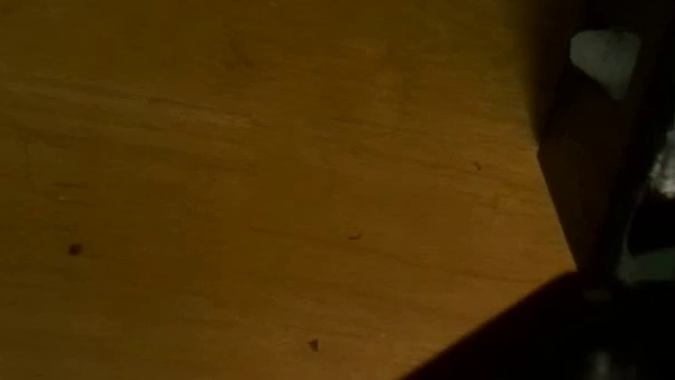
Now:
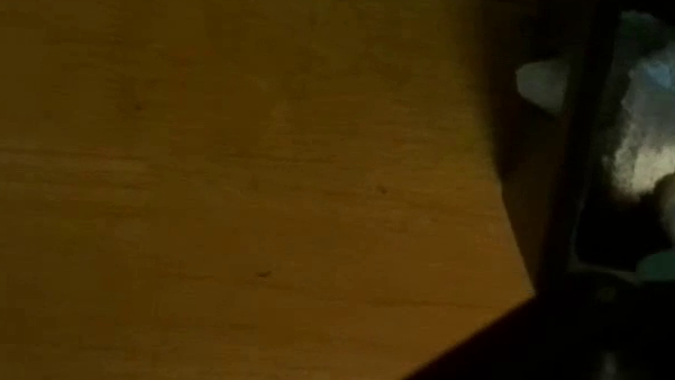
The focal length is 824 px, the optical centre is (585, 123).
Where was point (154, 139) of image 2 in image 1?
[260, 96]
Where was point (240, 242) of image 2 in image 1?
[335, 204]
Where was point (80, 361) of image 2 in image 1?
[171, 304]
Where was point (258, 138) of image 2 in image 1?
[362, 104]
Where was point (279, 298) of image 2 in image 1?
[367, 261]
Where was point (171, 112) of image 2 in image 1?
[278, 71]
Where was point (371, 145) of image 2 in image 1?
[471, 121]
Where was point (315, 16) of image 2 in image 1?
out of view
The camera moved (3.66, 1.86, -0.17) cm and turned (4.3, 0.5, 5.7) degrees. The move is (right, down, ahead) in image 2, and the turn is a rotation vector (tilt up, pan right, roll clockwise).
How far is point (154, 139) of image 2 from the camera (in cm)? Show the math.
Match in image 1: (260, 96)
Lens distortion: small
Without the rotation = (260, 96) rotated by (-4.3, -0.5, -5.7) degrees = (253, 191)
Disparity in x = 253 − 154 = 99 px
Pixels from centre = 253 − 585 = -332 px
Depth = (focal length × move right − pixels from centre × move ahead) ÷ disparity = (824 × 3.66 − (-332) × (-0.17)) ÷ 99 = (3015.84 − 56.44) ÷ 99 = 2959.4 ÷ 99 = 29.9 cm
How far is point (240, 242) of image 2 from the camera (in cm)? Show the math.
Match in image 1: (335, 204)
Lens distortion: small
Without the rotation = (335, 204) rotated by (-4.3, -0.5, -5.7) degrees = (337, 292)
Disparity in x = 337 − 240 = 97 px
Pixels from centre = 337 − 585 = -248 px
Depth = (focal length × move right − pixels from centre × move ahead) ÷ disparity = (824 × 3.66 − (-248) × (-0.17)) ÷ 97 = (3015.84 − 42.16) ÷ 97 = 2973.68 ÷ 97 = 30.7 cm
